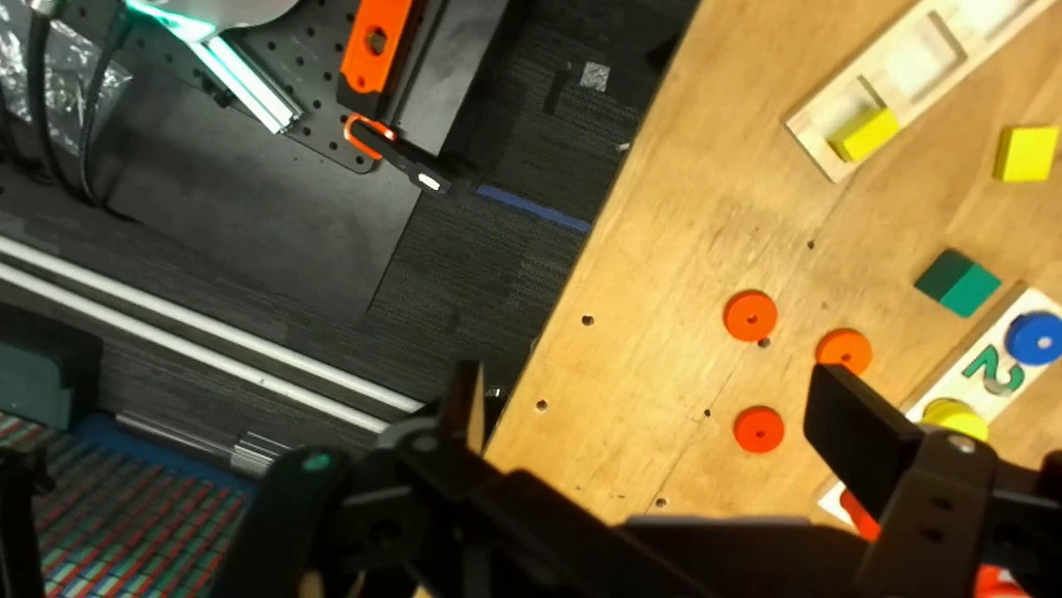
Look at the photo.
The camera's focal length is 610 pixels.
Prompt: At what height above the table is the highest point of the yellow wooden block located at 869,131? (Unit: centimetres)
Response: approximately 2.9 centimetres

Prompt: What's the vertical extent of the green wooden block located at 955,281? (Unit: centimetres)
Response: approximately 3.6 centimetres

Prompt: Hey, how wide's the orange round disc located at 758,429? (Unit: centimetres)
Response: approximately 3.7 centimetres

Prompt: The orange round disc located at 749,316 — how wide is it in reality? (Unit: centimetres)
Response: approximately 3.7 centimetres

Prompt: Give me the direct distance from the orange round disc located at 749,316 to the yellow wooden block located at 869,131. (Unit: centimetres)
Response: approximately 14.1 centimetres

